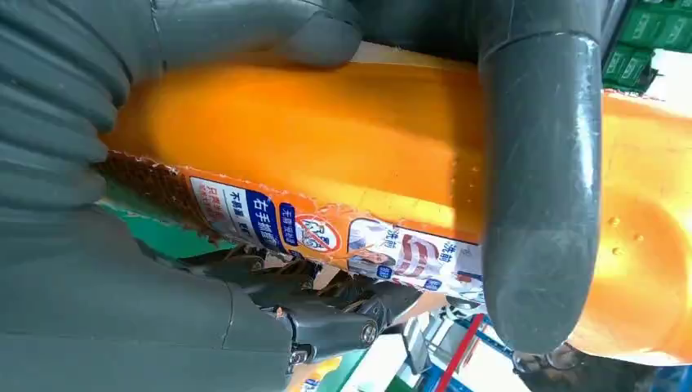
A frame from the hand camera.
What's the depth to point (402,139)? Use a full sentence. Along the camera's viewing axis, point (402,139) is 8.8 cm out.
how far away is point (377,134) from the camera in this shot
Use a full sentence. Point (377,134) appears at a camera distance of 9.0 cm.
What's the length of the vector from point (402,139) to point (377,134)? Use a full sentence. The vector from point (402,139) to point (377,134) has a length of 0.7 cm.
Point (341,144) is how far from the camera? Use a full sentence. Along the camera's viewing axis, point (341,144) is 9.3 cm out.
